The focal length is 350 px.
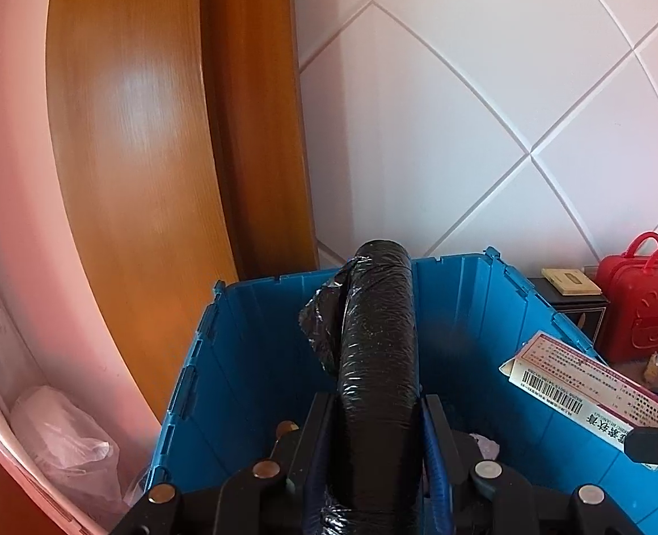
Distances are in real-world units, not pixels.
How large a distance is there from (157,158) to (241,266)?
216 mm

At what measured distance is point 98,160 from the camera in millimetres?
439

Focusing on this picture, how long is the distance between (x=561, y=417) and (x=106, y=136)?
0.698m

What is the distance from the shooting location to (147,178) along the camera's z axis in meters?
0.456

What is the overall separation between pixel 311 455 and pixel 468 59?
0.656m

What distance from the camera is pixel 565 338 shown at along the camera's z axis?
284 millimetres

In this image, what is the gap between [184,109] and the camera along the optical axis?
41.8 cm

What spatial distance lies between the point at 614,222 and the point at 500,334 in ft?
1.728

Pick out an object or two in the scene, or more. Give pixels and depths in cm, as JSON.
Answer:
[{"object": "black wrapped roll", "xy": [379, 385], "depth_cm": 10.8}, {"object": "open blue crate", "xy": [261, 362], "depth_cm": 50.4}]

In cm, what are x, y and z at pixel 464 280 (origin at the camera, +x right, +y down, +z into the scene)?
(20.2, 1.6, 49.2)

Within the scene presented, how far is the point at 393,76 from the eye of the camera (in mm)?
535

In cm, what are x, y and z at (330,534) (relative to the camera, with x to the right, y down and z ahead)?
(-0.2, 7.7, 8.0)

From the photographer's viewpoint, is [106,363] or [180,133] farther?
[106,363]

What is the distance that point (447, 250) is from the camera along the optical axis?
0.667 metres

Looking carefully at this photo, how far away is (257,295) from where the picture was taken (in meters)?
0.487

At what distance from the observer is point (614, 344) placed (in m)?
0.553

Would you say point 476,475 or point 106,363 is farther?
point 106,363

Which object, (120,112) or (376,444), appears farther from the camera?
(120,112)
